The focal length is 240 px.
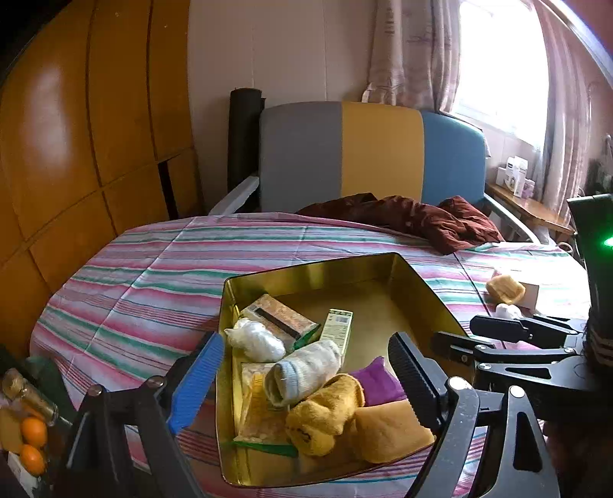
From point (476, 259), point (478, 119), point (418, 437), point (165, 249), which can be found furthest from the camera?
point (478, 119)

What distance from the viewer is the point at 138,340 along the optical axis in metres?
0.288

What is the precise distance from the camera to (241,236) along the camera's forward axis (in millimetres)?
530

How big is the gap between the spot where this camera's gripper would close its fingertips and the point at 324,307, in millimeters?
218

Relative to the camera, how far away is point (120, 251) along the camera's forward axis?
0.517m

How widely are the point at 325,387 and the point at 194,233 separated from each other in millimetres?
522

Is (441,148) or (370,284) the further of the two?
(441,148)

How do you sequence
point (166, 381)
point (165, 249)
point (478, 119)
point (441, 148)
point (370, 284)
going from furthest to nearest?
point (478, 119) > point (441, 148) > point (165, 249) > point (370, 284) > point (166, 381)

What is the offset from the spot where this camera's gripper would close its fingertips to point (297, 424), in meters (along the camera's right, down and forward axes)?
(-0.006, 0.092, 0.030)

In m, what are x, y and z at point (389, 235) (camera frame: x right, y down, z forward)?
(0.193, -0.076, 0.512)

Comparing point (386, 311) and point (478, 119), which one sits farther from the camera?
point (478, 119)

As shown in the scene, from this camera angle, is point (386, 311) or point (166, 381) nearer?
point (166, 381)

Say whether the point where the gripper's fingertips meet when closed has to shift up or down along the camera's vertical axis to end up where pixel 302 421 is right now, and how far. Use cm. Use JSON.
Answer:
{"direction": "down", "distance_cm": 8.8}

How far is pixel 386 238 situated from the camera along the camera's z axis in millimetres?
502

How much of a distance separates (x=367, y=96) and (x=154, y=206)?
1.191 metres

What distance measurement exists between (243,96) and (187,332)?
113.3 centimetres

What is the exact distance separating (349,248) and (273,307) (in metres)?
0.221

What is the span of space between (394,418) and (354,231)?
0.432 m

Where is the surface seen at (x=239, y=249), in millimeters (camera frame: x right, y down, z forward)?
(-139, -41, 486)

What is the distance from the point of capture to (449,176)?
2.896ft

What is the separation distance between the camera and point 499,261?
0.434m

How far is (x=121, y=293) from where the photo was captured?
0.373 metres

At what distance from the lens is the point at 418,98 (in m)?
0.851

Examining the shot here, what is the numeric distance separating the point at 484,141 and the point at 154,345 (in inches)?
57.54

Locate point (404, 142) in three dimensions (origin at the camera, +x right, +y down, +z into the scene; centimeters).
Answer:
(43.5, -55.5, 86.3)

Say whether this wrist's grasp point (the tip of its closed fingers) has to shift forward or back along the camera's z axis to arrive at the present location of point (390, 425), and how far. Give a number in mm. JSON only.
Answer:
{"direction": "forward", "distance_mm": 22}

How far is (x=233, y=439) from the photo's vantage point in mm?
177
